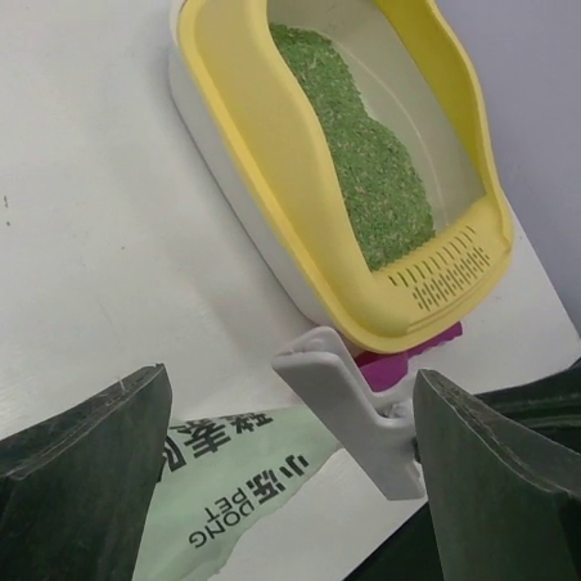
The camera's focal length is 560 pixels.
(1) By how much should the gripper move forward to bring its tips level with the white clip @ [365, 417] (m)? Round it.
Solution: Approx. 0.01 metres
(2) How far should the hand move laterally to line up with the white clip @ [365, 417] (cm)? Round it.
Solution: Right 2 centimetres
